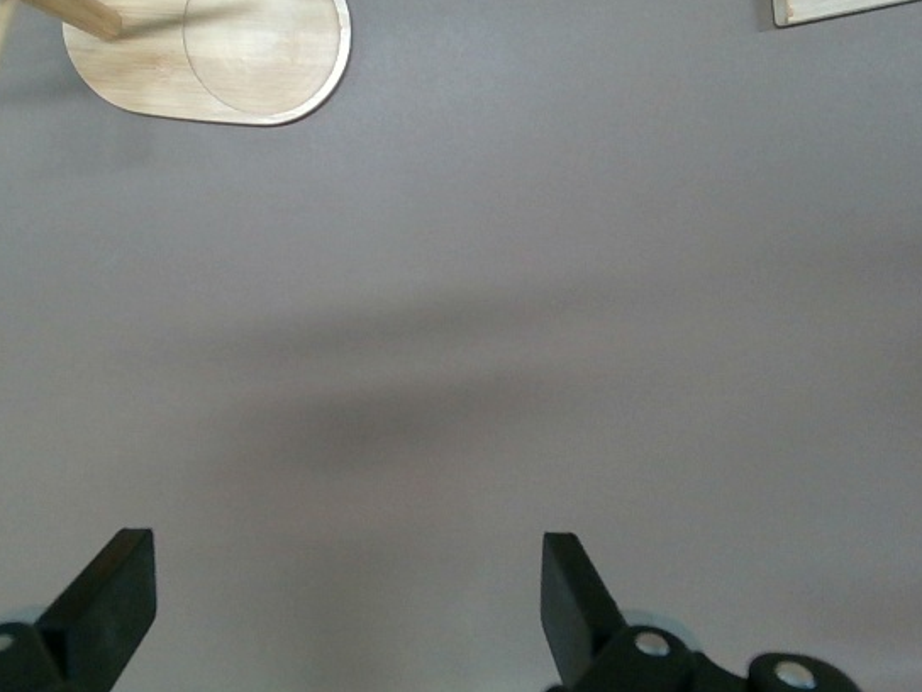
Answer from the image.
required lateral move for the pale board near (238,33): left
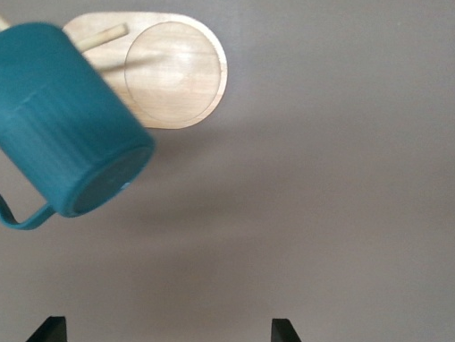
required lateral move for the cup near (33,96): left
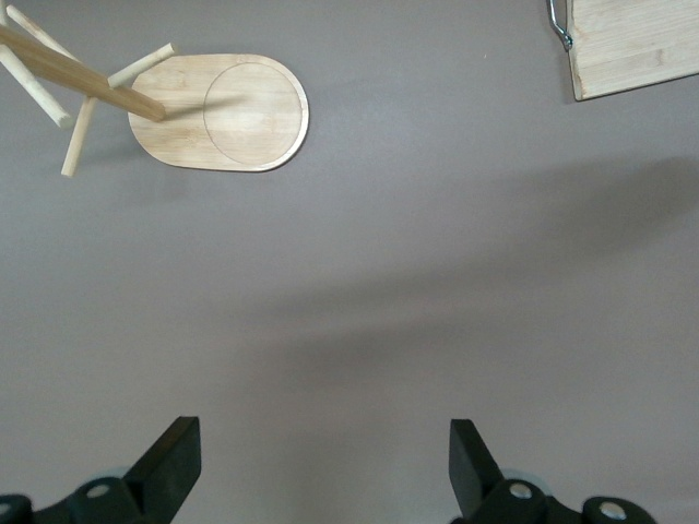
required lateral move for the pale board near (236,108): left
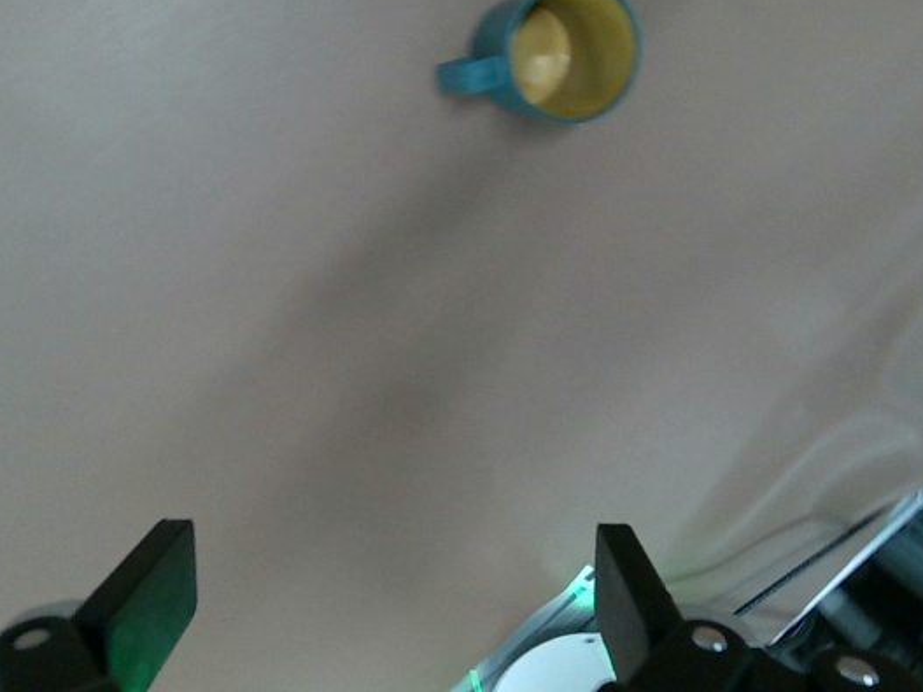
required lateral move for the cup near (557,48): right
